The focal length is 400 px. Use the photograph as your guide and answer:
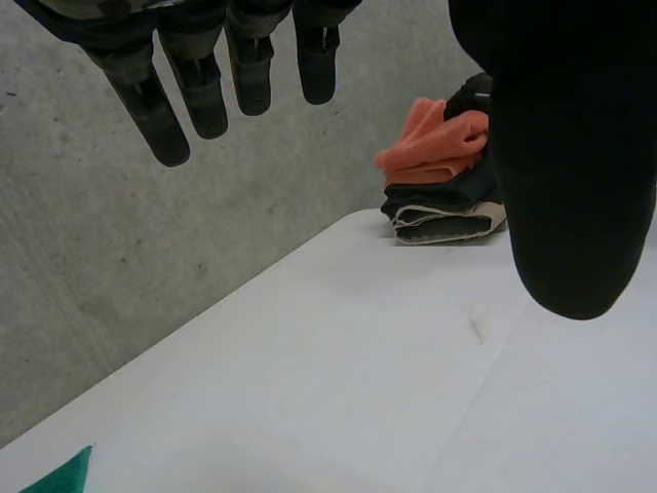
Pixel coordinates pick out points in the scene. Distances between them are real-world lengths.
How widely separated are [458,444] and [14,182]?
0.639 metres

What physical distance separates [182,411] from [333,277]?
312mm

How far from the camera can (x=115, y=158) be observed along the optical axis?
2.123 feet

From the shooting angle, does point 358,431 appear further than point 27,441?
No

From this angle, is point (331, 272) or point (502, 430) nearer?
point (502, 430)

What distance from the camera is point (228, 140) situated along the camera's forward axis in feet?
2.603

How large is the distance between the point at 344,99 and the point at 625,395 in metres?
0.901

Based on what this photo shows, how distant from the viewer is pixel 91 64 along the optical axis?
2.038 feet

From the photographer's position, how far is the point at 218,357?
56.2cm

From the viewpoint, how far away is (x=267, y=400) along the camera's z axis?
43.7 cm

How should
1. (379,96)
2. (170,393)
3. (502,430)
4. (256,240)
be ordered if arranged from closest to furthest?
(502,430), (170,393), (256,240), (379,96)

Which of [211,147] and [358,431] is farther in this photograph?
[211,147]

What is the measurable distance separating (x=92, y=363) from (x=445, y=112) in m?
0.679

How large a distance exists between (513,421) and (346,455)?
0.448 ft

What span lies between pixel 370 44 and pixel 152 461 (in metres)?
1.083

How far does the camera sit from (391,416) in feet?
1.173

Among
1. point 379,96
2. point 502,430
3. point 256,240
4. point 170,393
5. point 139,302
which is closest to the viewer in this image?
point 502,430

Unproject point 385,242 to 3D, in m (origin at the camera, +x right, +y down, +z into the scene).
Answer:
(0.103, -0.013, 0.747)

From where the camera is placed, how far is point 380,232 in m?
0.815

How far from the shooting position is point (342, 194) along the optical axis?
102.6cm

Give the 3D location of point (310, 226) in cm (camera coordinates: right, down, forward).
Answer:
(-4.5, -5.5, 95.2)

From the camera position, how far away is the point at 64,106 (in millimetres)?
596

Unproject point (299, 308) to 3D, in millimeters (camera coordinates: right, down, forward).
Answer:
(-46, 90, 619)
